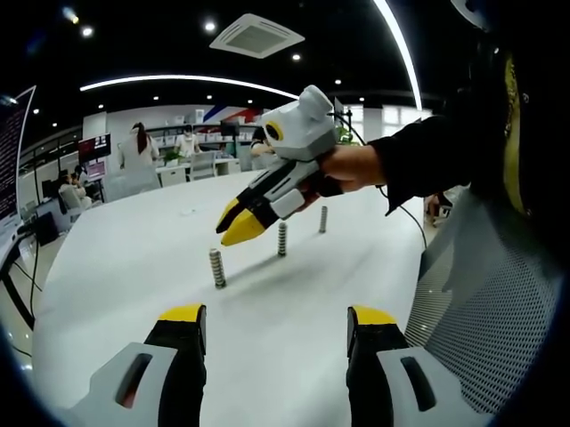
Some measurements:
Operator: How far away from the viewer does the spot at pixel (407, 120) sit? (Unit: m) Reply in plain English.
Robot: The photo places the spot at pixel (407, 120) at a depth of 4.023 m.
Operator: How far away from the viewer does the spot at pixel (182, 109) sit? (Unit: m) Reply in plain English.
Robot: The photo places the spot at pixel (182, 109) at a depth of 4.378 m.
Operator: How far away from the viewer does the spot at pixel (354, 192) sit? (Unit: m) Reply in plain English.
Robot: The photo places the spot at pixel (354, 192) at a depth of 0.784 m.
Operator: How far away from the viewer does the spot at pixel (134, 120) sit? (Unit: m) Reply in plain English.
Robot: The photo places the spot at pixel (134, 120) at a depth of 3.494 m.
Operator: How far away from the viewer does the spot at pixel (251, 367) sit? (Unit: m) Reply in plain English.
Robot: The photo places the spot at pixel (251, 367) at a depth of 0.134 m.
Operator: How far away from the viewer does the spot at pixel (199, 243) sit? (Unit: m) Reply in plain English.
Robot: The photo places the spot at pixel (199, 243) at a depth of 0.358 m.
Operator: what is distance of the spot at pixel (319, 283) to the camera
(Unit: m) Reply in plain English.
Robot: The camera sees the spot at pixel (319, 283) at a depth of 0.254 m.
